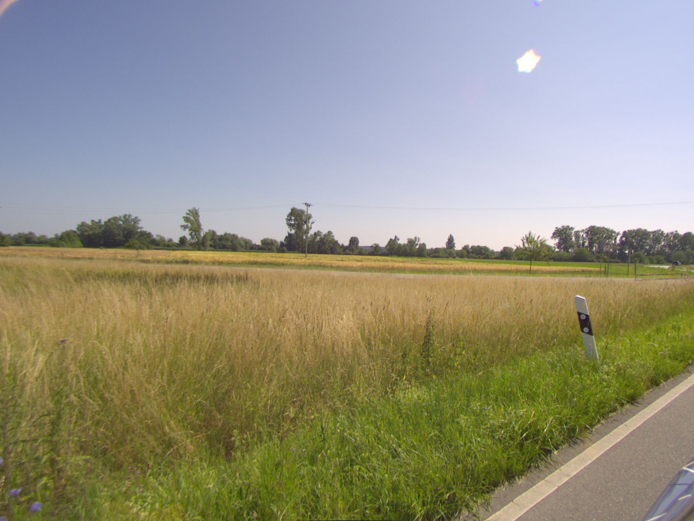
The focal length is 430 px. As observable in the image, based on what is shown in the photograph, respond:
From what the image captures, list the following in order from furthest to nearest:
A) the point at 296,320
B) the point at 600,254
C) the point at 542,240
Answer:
the point at 600,254
the point at 542,240
the point at 296,320

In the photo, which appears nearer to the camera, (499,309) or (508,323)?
(499,309)

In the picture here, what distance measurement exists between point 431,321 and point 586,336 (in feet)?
11.1

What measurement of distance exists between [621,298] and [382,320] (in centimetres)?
688

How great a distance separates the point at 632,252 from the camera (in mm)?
53611

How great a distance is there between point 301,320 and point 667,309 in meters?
12.3

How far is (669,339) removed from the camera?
279 inches

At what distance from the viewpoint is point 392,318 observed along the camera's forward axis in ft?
22.2

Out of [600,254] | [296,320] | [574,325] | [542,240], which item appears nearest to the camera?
[296,320]

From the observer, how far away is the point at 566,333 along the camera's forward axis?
7.91 m

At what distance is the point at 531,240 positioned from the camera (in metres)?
43.2

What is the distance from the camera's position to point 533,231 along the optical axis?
43141mm

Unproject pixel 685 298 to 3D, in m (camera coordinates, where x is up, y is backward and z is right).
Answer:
(-1.25, -14.70, 11.64)

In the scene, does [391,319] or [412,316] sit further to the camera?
[412,316]

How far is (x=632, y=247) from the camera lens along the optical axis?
5355 cm

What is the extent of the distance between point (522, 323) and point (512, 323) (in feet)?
3.45

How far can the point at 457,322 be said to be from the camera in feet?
23.2

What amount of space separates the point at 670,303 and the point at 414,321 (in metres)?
10.5

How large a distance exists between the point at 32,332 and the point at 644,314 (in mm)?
12519

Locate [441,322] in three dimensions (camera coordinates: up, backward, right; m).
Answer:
(-1.03, -7.39, 1.63)

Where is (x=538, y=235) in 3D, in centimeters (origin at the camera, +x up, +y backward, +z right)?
(244, -4451, 2002)

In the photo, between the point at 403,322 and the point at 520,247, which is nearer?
the point at 403,322

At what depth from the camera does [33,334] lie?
415cm
